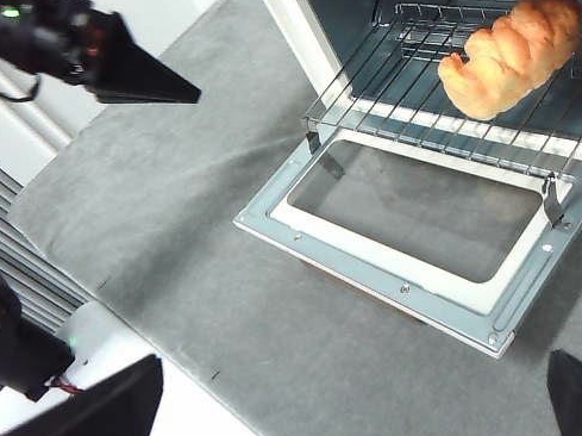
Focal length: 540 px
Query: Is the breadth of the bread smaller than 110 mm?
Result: yes
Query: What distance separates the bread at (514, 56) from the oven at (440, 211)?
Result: around 151 mm
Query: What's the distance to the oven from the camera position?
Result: around 479 mm
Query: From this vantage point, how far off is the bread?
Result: around 372 mm
